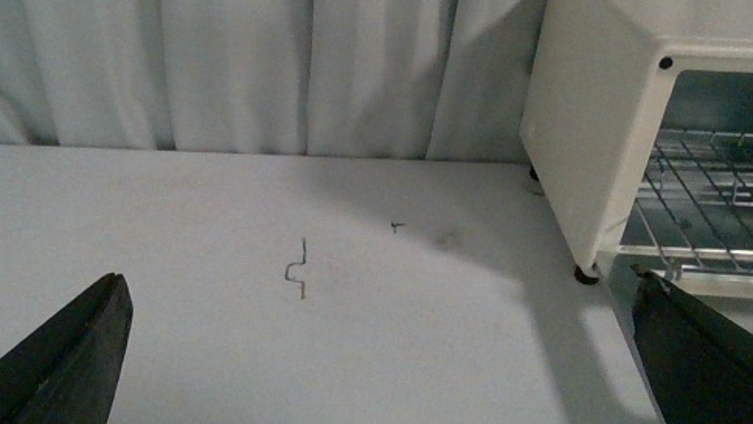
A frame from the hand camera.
Forward gap along the gripper's pointing direction between gripper tips and the oven @ x=623, y=107 (cm)?
Answer: 26.9 centimetres
Lateral offset direction of the oven @ x=623, y=107 relative to the TCP: left or right?
Answer: Right
